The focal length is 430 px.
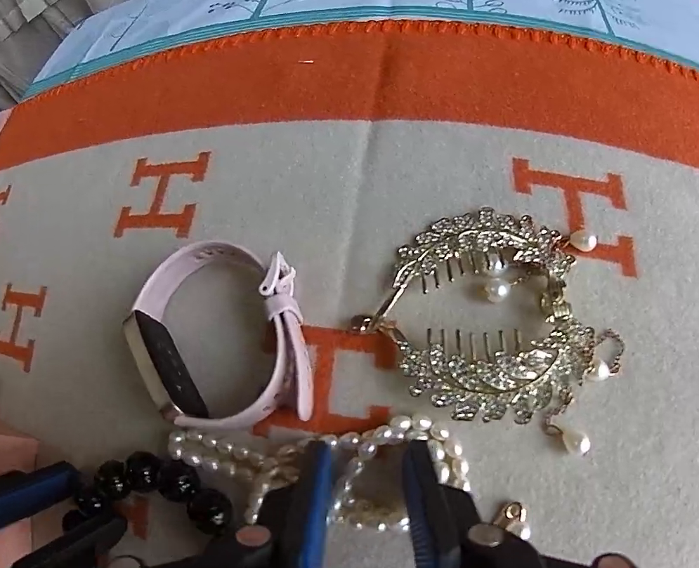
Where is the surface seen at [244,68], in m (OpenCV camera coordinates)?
(-0.056, -0.116, 0.204)

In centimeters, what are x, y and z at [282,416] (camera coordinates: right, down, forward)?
(-2.2, 4.3, 13.4)

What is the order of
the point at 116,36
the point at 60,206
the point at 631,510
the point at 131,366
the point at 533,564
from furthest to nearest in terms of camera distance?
the point at 116,36 > the point at 60,206 > the point at 131,366 > the point at 631,510 > the point at 533,564

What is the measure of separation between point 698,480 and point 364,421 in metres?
0.119

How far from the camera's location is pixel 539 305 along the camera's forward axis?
13.1cm

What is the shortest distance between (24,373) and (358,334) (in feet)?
0.550

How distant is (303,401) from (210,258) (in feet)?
0.214

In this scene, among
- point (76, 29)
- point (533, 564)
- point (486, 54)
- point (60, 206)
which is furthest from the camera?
point (76, 29)

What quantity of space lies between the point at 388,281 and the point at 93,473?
0.139 meters

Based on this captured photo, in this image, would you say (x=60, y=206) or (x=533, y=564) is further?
(x=60, y=206)

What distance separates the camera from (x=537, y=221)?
14.2 cm

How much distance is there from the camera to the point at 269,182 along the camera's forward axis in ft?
0.555

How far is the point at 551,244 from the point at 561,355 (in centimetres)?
4.0

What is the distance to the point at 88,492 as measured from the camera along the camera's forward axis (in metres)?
0.125

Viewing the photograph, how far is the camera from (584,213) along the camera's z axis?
14.0cm

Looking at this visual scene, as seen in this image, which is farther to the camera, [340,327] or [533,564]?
[340,327]

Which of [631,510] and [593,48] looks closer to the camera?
[631,510]

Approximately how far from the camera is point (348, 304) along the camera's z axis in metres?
0.143

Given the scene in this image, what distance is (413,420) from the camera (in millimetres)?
125

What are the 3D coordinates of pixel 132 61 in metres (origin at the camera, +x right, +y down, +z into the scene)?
(-0.145, -0.155, 0.236)

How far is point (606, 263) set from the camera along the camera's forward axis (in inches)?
5.18

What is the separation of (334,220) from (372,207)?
15 mm

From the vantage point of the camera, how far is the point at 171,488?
0.400ft
